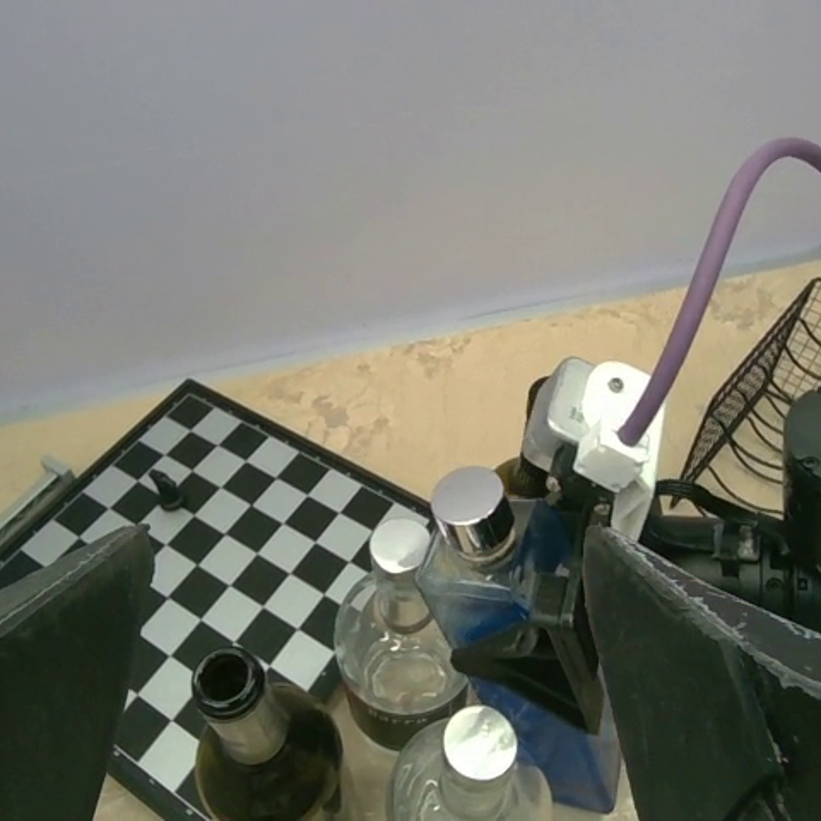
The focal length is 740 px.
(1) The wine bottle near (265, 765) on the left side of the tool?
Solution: Yes
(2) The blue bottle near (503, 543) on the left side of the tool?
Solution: No
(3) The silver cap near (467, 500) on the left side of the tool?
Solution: No
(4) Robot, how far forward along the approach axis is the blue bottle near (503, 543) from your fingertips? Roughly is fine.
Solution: 9 cm
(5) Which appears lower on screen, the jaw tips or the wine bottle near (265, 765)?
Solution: The wine bottle near (265, 765)
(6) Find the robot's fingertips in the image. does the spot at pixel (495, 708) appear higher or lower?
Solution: Lower
